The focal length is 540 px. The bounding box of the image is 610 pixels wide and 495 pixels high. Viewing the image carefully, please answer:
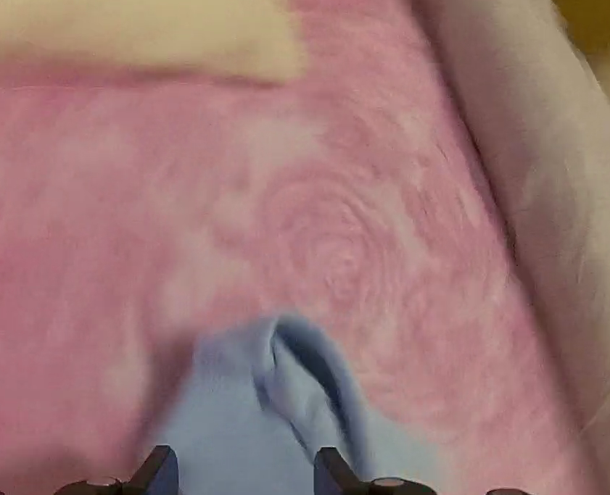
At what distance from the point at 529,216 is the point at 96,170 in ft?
1.44

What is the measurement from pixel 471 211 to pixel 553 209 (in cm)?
10.2

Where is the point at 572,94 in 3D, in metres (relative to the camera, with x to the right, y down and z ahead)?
(0.276, -0.166, 0.496)

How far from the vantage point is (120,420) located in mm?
173

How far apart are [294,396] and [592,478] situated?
1.617 feet

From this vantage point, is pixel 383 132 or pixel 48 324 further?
pixel 383 132

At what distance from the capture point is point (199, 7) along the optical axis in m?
0.23

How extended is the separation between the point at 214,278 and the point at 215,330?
0.076 feet

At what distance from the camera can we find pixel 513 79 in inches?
19.80

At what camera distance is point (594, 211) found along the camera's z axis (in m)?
0.48

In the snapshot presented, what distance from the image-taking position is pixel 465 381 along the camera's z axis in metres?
0.36

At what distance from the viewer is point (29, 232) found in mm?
172

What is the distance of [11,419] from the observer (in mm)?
144

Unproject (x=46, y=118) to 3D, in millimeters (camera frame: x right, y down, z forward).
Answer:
(-100, -54, 193)

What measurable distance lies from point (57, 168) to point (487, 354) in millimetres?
338

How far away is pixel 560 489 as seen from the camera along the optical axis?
43.1cm

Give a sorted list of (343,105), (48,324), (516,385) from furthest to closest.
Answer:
(516,385), (343,105), (48,324)

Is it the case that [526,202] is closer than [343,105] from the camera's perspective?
No

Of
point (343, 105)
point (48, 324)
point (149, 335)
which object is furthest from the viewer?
point (343, 105)

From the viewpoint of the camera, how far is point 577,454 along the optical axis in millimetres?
485

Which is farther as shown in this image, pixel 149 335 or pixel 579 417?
pixel 579 417

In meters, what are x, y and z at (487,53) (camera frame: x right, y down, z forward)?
(0.189, -0.205, 0.515)

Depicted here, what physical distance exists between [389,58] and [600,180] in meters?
0.24
